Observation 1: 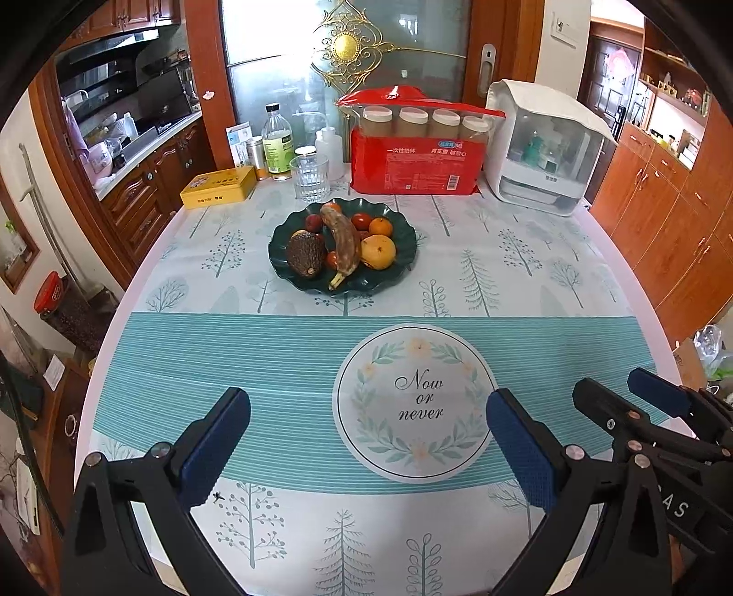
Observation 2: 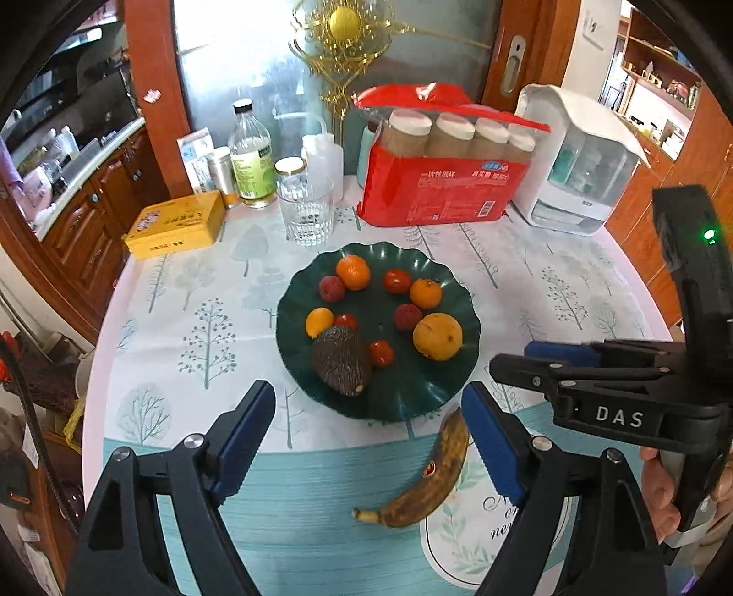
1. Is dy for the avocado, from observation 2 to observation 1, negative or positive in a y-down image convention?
negative
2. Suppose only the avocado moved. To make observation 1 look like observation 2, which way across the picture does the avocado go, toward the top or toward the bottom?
toward the bottom
